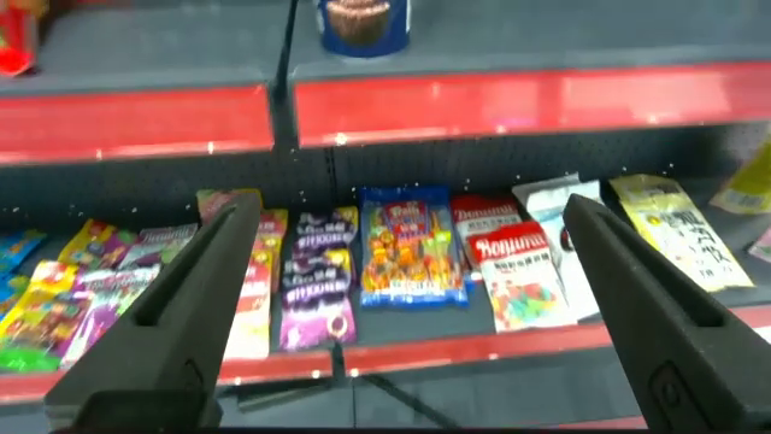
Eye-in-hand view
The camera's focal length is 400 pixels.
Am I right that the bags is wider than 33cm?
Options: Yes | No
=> No
